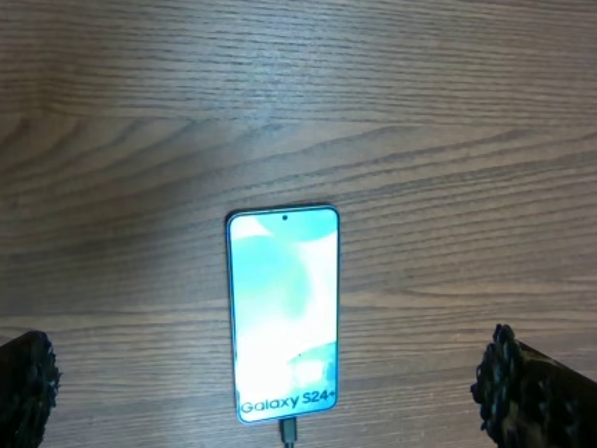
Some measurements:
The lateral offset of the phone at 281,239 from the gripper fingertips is 0.4 cm right.
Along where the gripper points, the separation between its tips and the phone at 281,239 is 18.1 cm.
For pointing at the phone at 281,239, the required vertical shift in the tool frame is down.
